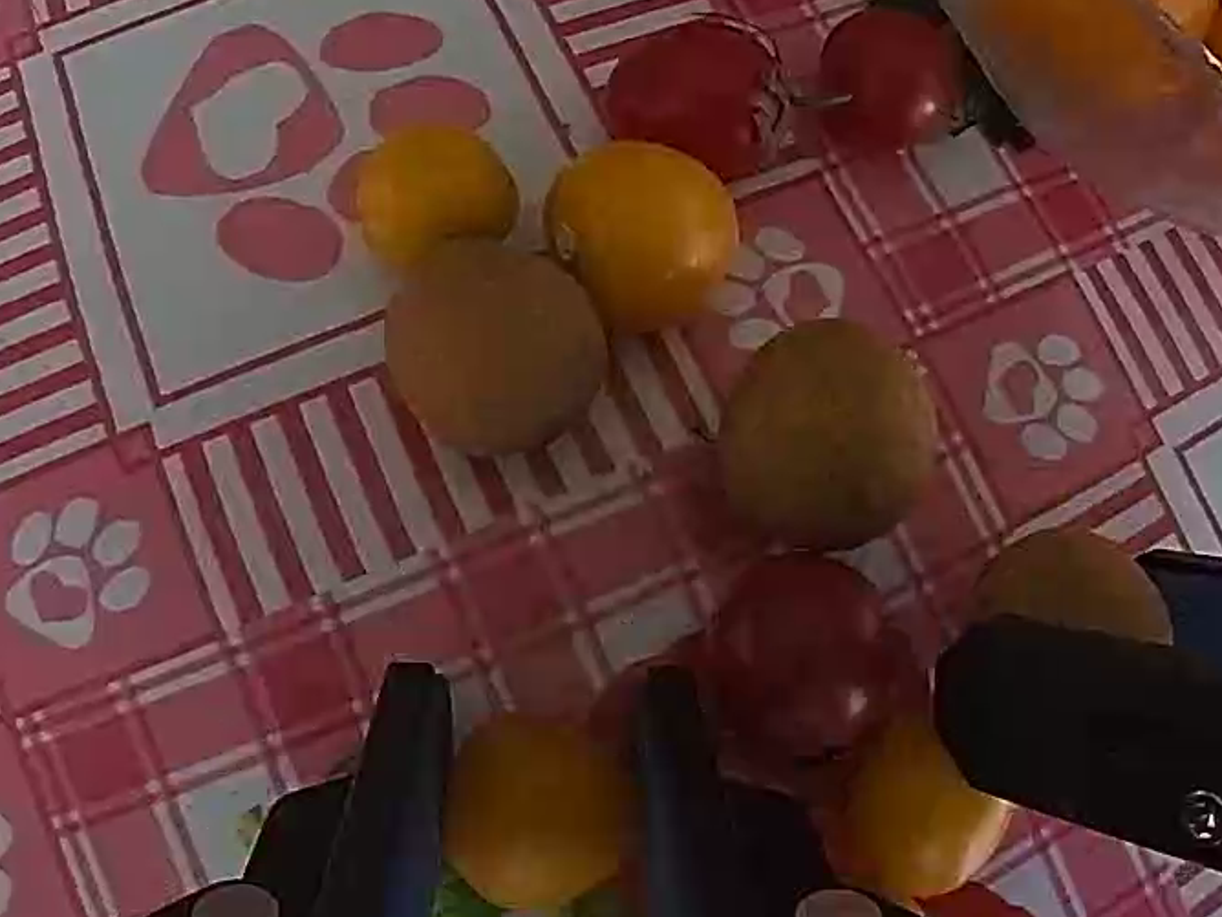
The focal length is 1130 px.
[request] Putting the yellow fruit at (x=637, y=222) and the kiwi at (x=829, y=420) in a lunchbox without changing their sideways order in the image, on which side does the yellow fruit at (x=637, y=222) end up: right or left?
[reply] left
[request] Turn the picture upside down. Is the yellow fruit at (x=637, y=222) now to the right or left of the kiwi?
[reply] right
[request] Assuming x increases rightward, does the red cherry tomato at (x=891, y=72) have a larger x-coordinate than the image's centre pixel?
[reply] yes
